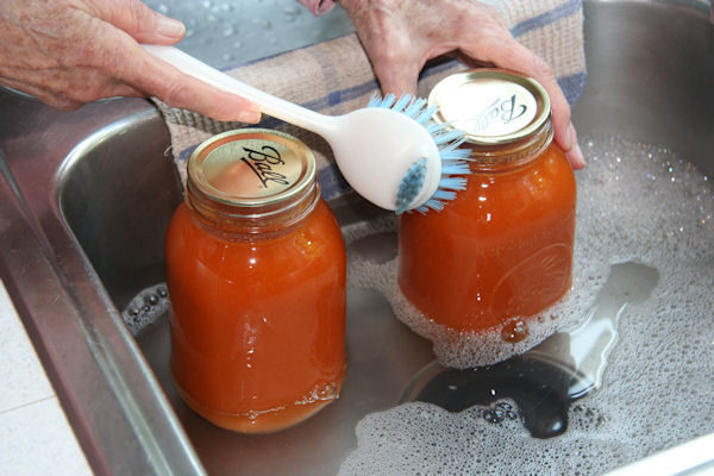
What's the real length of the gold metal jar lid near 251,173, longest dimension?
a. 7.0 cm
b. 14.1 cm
a
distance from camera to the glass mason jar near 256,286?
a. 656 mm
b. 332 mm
a
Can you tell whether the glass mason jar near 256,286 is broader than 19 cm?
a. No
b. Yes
a
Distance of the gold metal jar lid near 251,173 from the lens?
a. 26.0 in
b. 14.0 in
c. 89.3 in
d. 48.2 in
a
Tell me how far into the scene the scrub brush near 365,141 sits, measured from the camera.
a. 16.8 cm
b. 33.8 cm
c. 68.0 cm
c
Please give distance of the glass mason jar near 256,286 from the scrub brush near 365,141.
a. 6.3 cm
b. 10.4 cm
b
